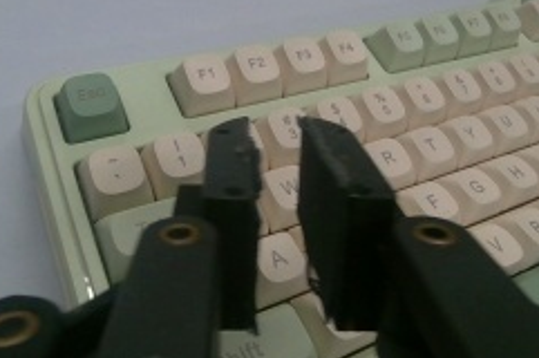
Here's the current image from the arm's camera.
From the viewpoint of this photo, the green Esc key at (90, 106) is 14.3cm away.
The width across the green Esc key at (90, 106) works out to 2.1cm.
